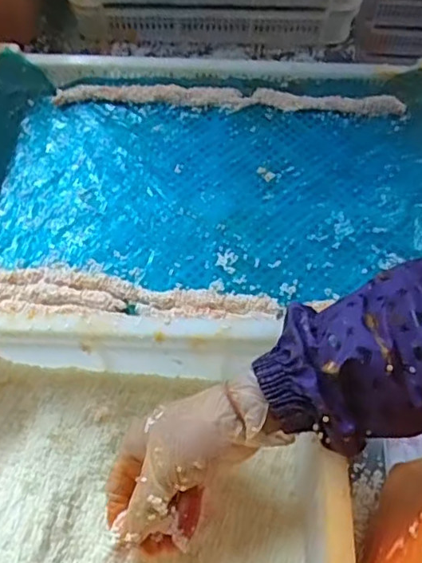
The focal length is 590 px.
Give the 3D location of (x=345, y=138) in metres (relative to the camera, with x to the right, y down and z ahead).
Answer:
(0.173, -0.185, 0.747)

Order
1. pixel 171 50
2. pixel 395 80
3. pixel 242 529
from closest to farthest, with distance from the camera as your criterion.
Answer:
pixel 242 529 < pixel 395 80 < pixel 171 50

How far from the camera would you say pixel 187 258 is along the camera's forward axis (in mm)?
654

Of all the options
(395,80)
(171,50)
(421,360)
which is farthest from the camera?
(171,50)

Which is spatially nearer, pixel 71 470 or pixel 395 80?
pixel 71 470

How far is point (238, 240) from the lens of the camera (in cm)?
66.2

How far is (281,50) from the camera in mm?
869

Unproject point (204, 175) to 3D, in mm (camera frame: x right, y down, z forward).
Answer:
(-8, -131, 715)

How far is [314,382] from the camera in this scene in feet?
1.290

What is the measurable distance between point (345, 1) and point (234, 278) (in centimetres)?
45.4

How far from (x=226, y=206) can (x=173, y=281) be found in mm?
117

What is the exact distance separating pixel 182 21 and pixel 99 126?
22.0 cm

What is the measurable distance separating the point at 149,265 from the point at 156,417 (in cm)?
24.4

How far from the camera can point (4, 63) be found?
2.506ft

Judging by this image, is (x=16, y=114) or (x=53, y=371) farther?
(x=16, y=114)

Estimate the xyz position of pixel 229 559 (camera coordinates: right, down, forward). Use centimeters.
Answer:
(1.5, 22.0, 47.2)

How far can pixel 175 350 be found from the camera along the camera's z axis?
1.632 feet

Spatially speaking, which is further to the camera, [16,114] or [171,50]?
[171,50]

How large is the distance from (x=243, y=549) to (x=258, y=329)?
0.574ft

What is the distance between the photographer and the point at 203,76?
2.528ft

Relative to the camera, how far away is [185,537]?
44.4 cm

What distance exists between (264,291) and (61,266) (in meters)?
0.226

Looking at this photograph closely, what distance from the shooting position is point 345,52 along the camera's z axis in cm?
84.8
